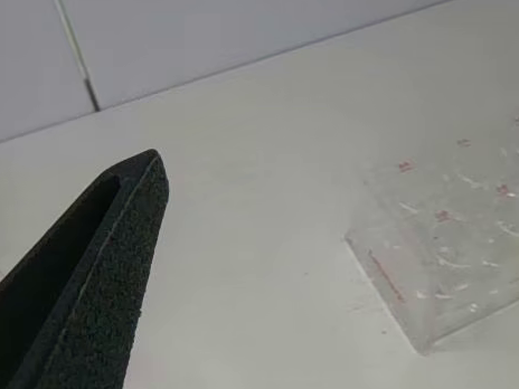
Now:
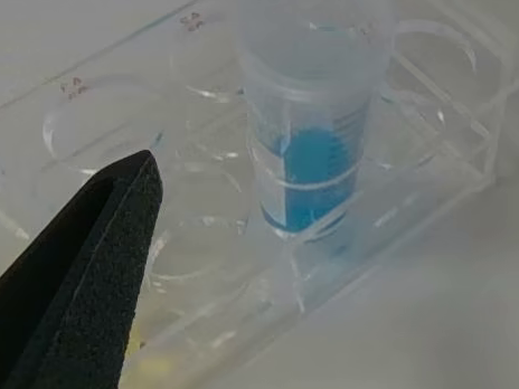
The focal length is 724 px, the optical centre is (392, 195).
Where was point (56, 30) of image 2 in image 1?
[478, 77]
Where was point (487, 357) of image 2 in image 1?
out of view
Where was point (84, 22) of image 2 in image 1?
[493, 75]
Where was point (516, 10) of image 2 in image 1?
out of view
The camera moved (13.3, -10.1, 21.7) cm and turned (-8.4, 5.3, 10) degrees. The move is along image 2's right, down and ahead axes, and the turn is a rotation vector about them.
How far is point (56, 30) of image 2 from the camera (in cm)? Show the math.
In image 1: (478, 77)
Lens distortion: small
Corrected for the turn = (478, 77) rotated by (8.4, -5.3, -10) degrees = (381, -42)
Parallax in x = 381 - 56 = 325 px
Pixels from centre = 381 - 392 = -11 px
Depth = (focal length · move right - pixels from centre · move ahead) / parallax = (724 · 13.3 - (-11) · 21.7) / 325 = (9629.2 - (-238.7)) / 325 = 9867.9 / 325 = 30.4 cm
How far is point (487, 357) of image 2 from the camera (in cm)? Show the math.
In image 1: out of view, so can't triangulate
Depth by eye ≈ 23.3 cm
